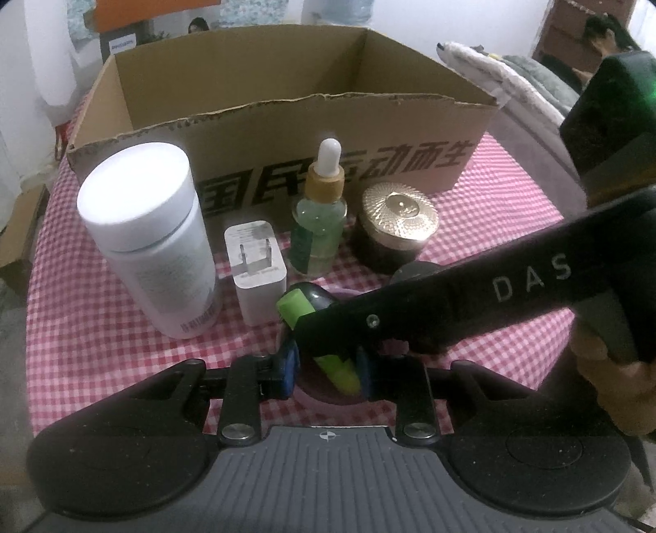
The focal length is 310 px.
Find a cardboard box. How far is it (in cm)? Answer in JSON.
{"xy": [219, 113], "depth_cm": 12.5}
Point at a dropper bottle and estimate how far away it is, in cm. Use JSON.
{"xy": [320, 211], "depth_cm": 17.0}
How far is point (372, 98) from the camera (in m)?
0.16
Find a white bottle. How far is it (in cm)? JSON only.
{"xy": [137, 202], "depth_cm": 9.6}
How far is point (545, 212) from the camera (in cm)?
31.9
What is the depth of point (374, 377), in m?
0.10
